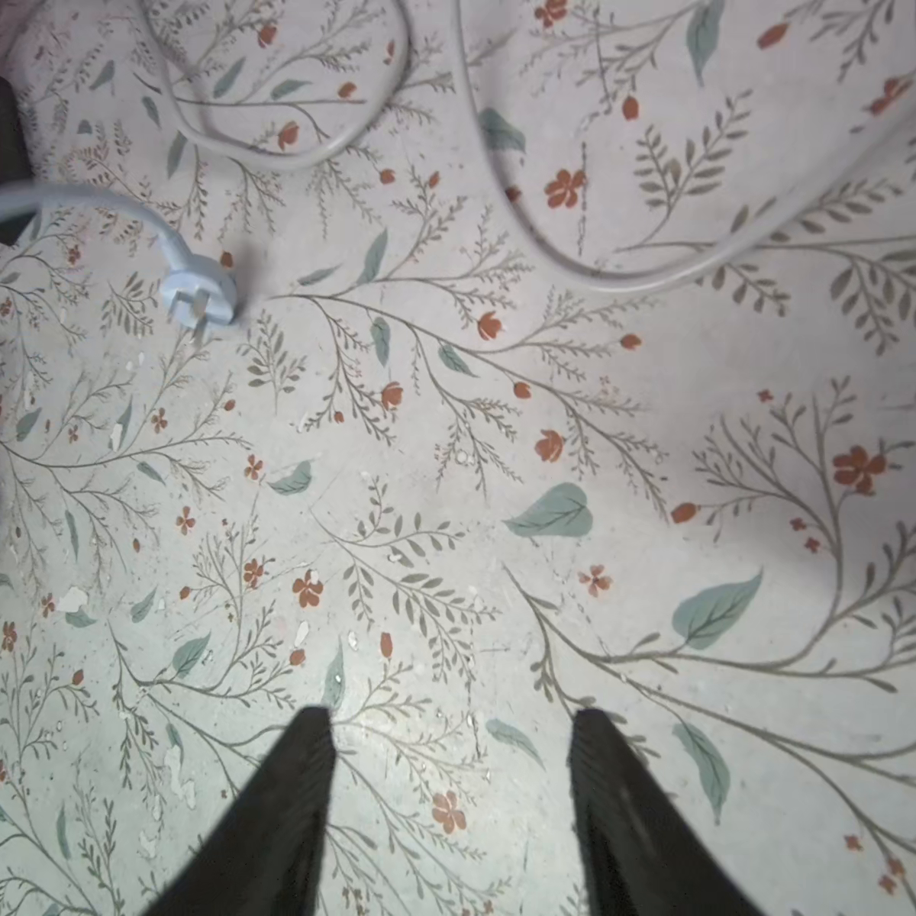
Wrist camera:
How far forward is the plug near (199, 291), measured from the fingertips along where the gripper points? 22.4 cm
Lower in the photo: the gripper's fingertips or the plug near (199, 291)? The gripper's fingertips
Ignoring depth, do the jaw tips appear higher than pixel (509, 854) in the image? Yes
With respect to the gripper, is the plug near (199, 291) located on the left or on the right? Left
